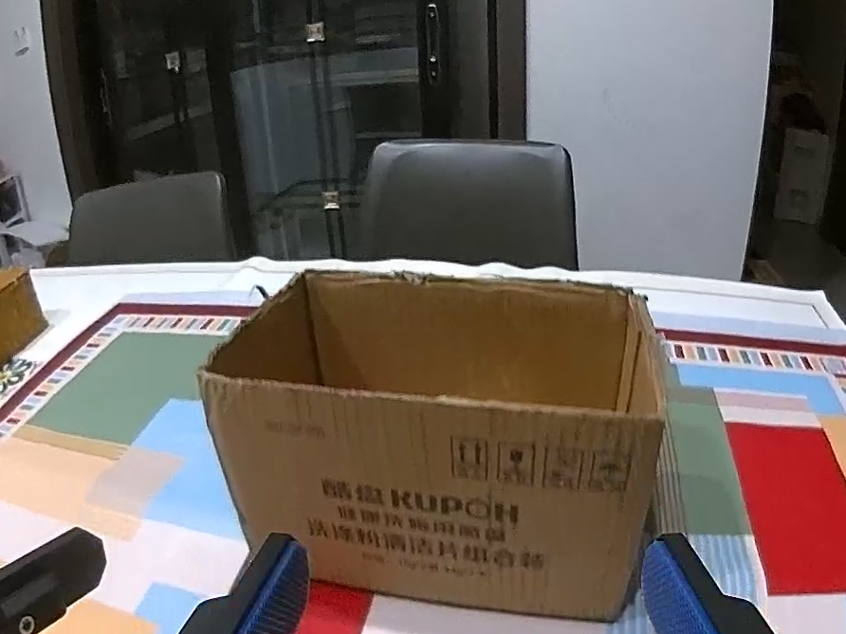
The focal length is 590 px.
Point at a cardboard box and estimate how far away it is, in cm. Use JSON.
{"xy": [453, 441], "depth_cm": 25.9}
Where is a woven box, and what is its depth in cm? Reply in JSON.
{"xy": [5, 304], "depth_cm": 58.6}
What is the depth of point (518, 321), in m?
0.381
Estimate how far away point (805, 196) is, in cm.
299.5
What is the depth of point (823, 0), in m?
2.461
